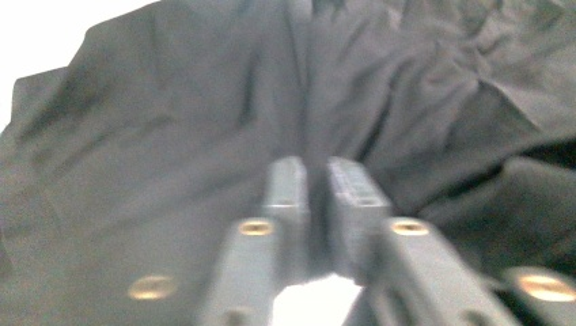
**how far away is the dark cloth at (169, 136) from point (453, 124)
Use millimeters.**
Close to 159 millimeters.

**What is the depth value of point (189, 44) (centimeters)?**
Roughly 18.6 centimeters.

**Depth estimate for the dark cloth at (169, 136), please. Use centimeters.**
Roughly 16.7 centimeters from the viewpoint.

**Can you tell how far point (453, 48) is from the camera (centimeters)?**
Roughly 18.3 centimeters.

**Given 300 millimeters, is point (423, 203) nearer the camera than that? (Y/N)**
Y.

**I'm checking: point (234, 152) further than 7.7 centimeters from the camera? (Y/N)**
Y.

